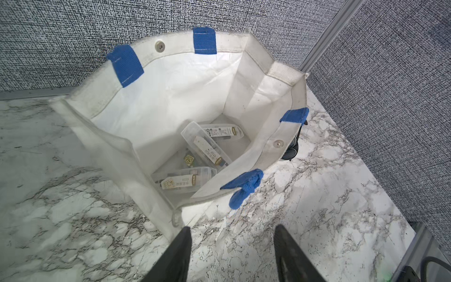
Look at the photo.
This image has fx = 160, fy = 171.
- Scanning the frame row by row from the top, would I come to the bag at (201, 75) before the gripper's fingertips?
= yes
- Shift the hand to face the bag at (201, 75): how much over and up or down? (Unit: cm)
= left: 6 / up: 6
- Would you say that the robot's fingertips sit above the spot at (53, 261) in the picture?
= yes
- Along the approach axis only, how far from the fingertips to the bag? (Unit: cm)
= 26
